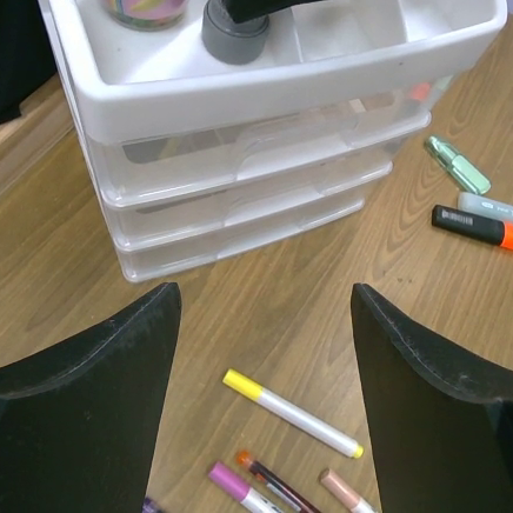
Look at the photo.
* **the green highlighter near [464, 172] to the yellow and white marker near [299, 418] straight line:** 310mm
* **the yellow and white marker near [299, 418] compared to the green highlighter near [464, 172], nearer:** the yellow and white marker
